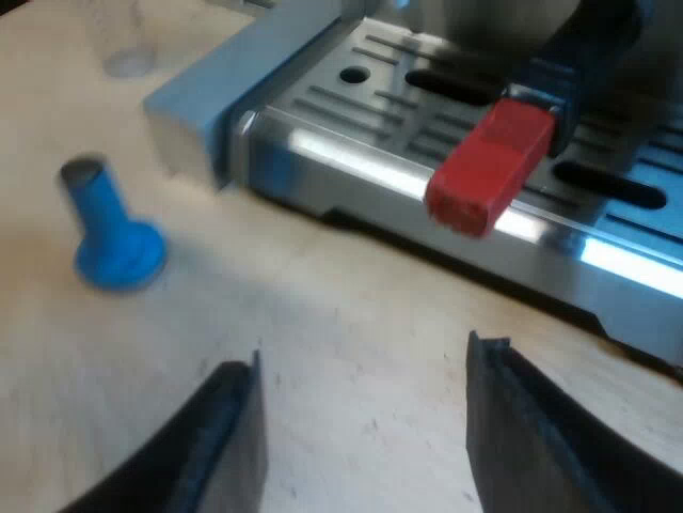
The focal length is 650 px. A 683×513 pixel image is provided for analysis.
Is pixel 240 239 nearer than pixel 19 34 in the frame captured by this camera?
Yes

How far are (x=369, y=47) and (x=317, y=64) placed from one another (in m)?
0.037

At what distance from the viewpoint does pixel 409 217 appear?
0.352 m

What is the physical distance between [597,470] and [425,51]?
0.375m

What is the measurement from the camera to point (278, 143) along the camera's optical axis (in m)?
0.378

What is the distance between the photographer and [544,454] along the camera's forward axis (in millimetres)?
96

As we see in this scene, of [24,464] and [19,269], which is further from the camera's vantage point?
[19,269]

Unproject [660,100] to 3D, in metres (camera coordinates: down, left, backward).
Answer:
(-0.094, -0.173, -0.369)

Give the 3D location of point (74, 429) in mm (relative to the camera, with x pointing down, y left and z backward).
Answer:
(78, 133, -316)

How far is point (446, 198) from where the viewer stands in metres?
0.200

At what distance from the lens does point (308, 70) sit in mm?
417

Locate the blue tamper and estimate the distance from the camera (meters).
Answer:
[112,241], 0.358 meters

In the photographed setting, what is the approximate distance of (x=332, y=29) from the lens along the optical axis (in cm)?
45.2

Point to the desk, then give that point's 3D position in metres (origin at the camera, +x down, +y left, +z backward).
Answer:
[352, 321], at (0.029, -0.001, -0.356)

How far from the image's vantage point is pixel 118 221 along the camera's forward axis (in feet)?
1.164

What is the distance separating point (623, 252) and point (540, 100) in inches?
4.43

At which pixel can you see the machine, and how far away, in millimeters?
(320, 150), 369 millimeters

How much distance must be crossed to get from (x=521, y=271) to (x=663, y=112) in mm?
130

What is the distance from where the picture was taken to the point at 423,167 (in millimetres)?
350

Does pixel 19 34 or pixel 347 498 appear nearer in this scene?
pixel 347 498
